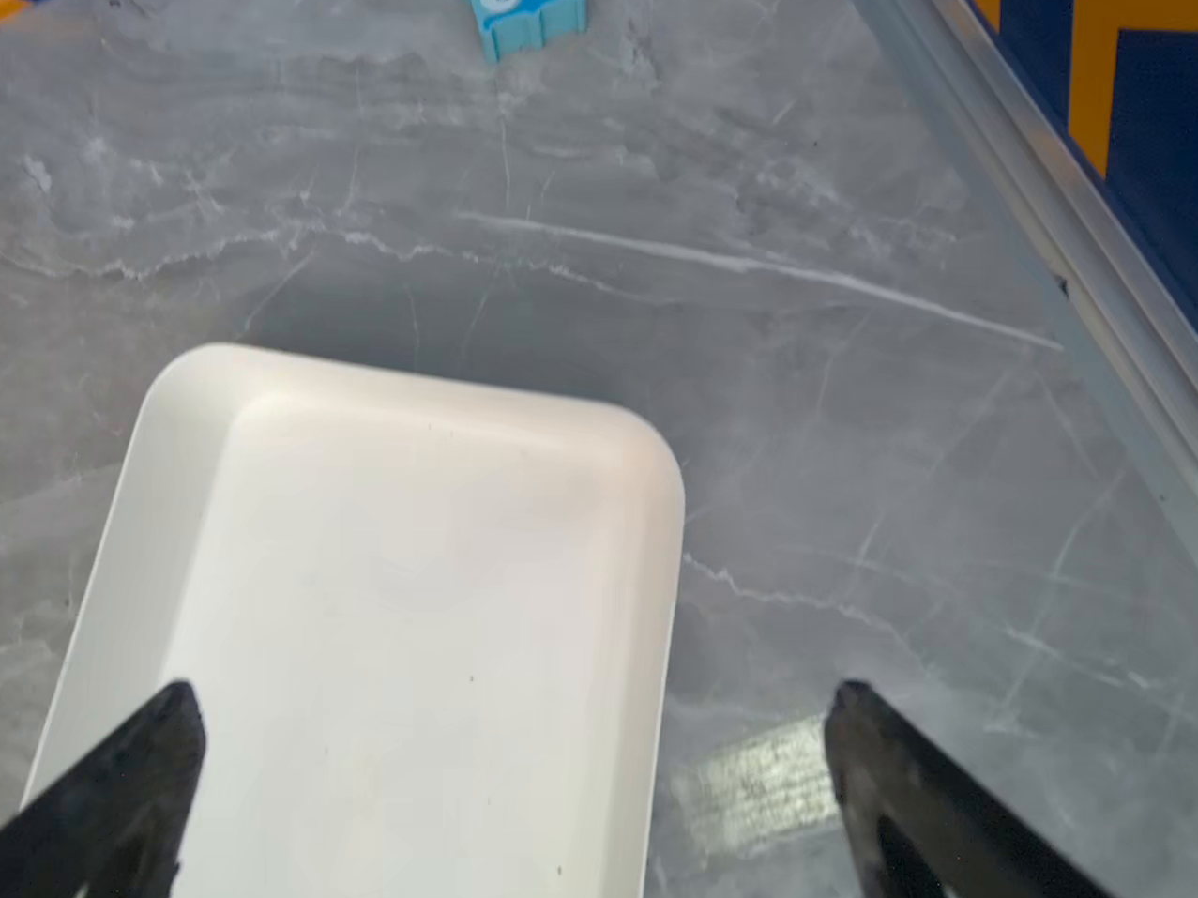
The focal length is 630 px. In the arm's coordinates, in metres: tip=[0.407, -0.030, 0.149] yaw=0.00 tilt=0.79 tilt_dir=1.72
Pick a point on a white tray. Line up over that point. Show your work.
White tray: pixel (392, 555)
Going straight down, the gripper lands at: (571, 639)
Gap right in the picture ≈ -0.067 m
Gap up in the picture ≈ 0.025 m
Picture right, in the arm's axes = (cos(yaw), sin(yaw)) = (cos(0.00), sin(0.00)) = (1.000, 0.000)
Picture up, in the arm's axes = (-sin(yaw), cos(yaw)) = (0.000, 1.000)
Move = gap right × picture right + gap up × picture up = -0.067 × (1.000, 0.000) + 0.025 × (0.000, 1.000) = (-0.067, 0.025) m
Goal = tip + move = (0.407, -0.030) + (-0.067, 0.025) = (0.340, -0.005) m
Distance to move = √((-0.067)² + 0.025²) = 0.072 m
Lined up already (within 0.02 m)? 0.072 ≥ 0.02, so no
